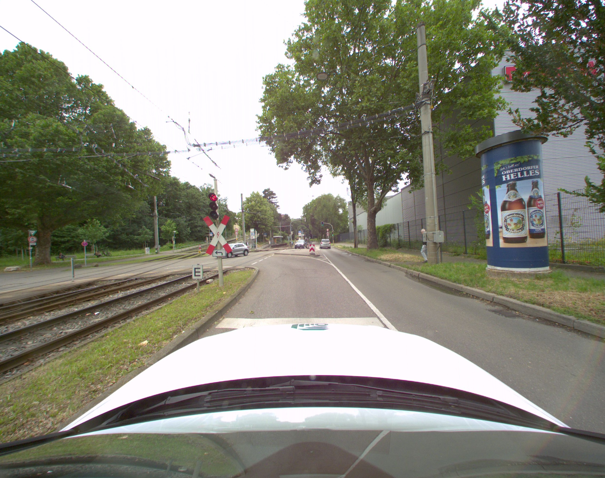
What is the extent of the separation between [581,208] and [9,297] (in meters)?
28.5

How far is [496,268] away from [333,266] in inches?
293

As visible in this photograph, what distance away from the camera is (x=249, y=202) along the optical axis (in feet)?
195

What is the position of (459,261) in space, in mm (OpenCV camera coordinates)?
(7681, 1190, 11356)

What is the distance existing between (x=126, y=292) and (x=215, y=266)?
6910 mm

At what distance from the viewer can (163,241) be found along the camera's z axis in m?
57.8

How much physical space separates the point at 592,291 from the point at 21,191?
121 ft

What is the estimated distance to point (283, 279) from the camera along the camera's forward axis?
8.83 metres

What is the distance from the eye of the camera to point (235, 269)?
12857mm

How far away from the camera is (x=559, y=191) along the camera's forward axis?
4042mm

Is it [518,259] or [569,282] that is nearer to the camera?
[569,282]

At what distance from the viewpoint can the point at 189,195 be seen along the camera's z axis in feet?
223

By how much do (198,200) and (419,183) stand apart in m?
66.3

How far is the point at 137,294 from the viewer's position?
7.85m

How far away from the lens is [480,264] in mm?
8725

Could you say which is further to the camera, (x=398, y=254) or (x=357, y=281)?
(x=398, y=254)

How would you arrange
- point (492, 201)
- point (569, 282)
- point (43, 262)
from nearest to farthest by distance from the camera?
point (569, 282) → point (492, 201) → point (43, 262)

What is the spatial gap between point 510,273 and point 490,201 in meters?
2.15

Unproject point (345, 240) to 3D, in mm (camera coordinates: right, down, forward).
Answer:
(10082, 712, 59446)

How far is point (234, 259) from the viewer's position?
67.3 feet

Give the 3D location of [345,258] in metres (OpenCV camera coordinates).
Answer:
(3.21, 1.69, 18.99)

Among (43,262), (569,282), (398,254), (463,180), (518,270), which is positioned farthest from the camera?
(43,262)

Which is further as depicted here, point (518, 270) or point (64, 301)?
point (64, 301)
